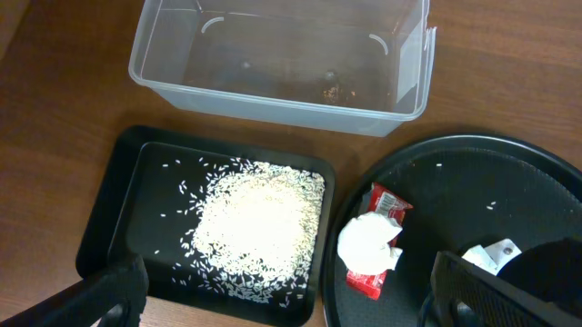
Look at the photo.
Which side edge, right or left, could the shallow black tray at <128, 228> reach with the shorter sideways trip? left
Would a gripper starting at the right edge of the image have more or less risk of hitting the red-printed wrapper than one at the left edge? more
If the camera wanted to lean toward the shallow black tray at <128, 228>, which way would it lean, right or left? left
